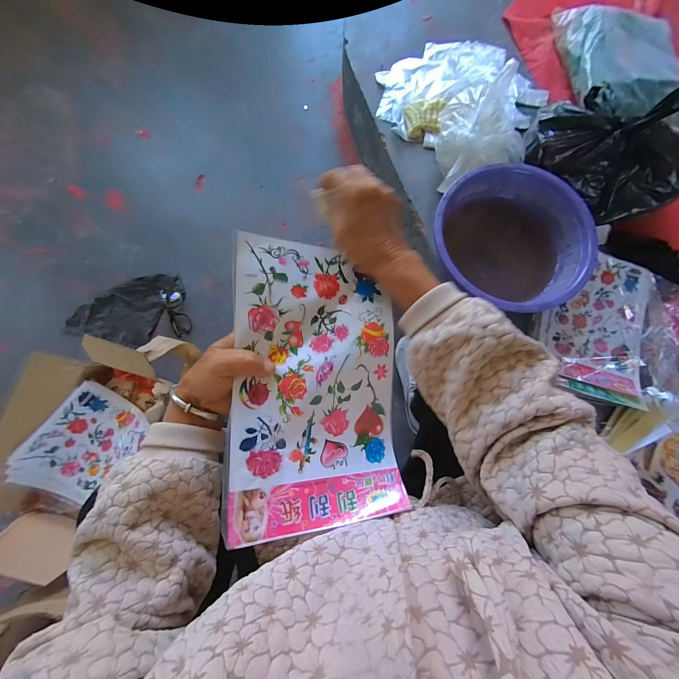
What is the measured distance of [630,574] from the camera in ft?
0.49

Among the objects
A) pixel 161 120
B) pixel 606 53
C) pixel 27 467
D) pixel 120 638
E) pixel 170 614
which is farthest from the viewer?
pixel 161 120

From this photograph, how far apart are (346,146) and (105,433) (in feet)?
3.11

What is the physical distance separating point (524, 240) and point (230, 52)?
1.18m

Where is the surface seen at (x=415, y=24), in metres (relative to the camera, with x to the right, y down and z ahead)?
(0.200, -0.834, 0.770)

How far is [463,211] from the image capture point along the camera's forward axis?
0.58 metres

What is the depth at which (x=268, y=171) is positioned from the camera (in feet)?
2.89

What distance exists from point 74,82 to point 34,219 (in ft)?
1.64

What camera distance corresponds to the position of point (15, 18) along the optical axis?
102.3 cm

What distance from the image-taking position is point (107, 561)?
22.9 centimetres

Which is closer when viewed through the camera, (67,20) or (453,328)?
(453,328)

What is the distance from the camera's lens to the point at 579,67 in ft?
2.22

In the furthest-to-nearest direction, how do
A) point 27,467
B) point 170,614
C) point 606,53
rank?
point 606,53
point 27,467
point 170,614

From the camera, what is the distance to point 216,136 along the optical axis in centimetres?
92.6

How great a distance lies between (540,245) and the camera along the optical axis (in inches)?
23.24

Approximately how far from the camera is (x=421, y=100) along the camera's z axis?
694mm

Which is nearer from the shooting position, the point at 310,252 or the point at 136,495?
the point at 136,495

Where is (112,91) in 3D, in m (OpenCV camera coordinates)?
(-0.749, -0.819, 0.961)

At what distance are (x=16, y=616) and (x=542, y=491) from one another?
713 millimetres

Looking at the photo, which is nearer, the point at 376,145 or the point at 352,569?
the point at 352,569

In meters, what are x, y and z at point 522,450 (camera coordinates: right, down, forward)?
(0.147, 0.089, 0.234)

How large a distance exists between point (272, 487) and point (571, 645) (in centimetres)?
21.0

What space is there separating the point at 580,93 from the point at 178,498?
1.06m
